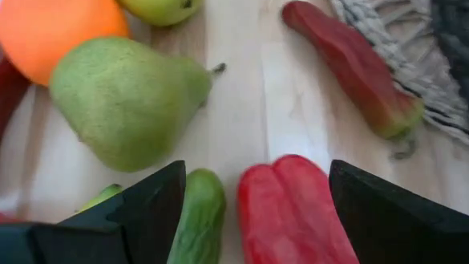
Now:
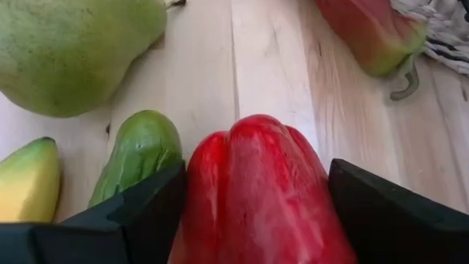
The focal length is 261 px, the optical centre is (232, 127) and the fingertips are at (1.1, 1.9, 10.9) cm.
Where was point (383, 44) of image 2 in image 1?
[388, 117]
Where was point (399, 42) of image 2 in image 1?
[401, 116]
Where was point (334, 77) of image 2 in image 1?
[348, 136]
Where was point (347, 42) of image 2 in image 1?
[359, 106]
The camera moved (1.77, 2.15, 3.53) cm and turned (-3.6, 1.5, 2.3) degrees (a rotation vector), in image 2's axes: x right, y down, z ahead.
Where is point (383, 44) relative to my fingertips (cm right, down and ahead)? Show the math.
Same point in image 1: (388, 117)
Lens distortion: small
Without the rotation = (388, 117) rotated by (3.6, -1.5, -2.3) degrees = (379, 95)
Parallax in y = 95 - 44 = 51 px
Pixels from centre = 95 - 127 = -32 px
Depth = (focal length × move down - pixels from centre × move ahead) / parallax = (261 × 2.15 - (-32) × 3.53) / 51 = (561.15 - (-112.96)) / 51 = 674.11 / 51 = 13.2 cm
Right of the camera ≈ 7.8 cm
Down from the camera ≈ -4.2 cm
From the fingertips = (right, down, depth) - fingertips = (7.8, -4.2, 13.2) - (1.1, 1.9, 10.9) = (6.7, -6.1, 2.3) cm
Between the fingers? no
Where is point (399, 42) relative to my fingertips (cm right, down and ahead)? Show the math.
Same point in image 1: (401, 116)
Lens distortion: small
Without the rotation = (401, 116) rotated by (3.6, -1.5, -2.3) degrees = (391, 93)
Parallax in y = 93 - 42 = 51 px
Pixels from centre = 93 - 127 = -34 px
Depth = (focal length × move down - pixels from centre × move ahead) / parallax = (261 × 2.15 - (-34) × 3.53) / 51 = (561.15 - (-120.02)) / 51 = 681.17 / 51 = 13.4 cm
Right of the camera = (x - centre x) × depth / focal length = (399 - 232) × 13.4 / 261 = 8.6 cm
Down from the camera = (y - centre y) × depth / focal length = (42 - 127) × 13.4 / 261 = -4.4 cm
From the fingertips = (right, down, depth) - fingertips = (8.6, -4.4, 13.4) - (1.1, 1.9, 10.9) = (7.5, -6.3, 2.5) cm
Between the fingers? no
